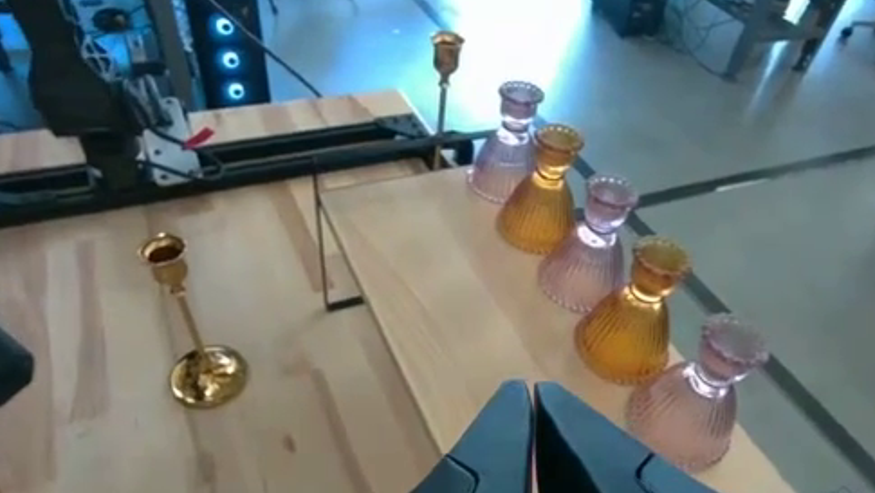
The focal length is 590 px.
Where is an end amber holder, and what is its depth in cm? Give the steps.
Location: (625, 327)
Edges: (600, 374), (687, 254)
Span in pixels = sqrt((687 - 600)**2 + (374 - 254)**2) = 148 px
Physical span ~ 10.1 cm
Distance from the camera = focal length * physical span / span in pixels = 590 * 10.1 / 148 = 40.3 cm
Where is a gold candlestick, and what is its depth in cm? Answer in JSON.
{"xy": [208, 376], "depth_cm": 52.2}
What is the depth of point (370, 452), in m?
0.51
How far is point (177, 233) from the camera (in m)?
0.66
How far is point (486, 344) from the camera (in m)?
0.42
